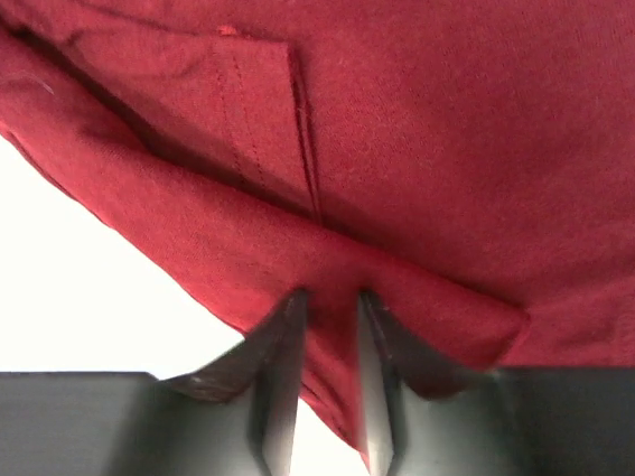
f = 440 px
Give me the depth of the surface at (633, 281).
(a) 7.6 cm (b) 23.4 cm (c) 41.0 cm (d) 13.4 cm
d
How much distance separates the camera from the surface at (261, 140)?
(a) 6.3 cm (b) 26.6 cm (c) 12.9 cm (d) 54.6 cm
c
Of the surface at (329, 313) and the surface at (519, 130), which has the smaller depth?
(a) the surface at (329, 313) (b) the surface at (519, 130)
b
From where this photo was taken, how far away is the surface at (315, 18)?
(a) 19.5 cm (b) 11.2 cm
b
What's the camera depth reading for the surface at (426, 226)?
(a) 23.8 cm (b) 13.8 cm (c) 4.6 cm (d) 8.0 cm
b
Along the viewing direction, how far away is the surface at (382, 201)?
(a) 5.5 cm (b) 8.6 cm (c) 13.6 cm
c
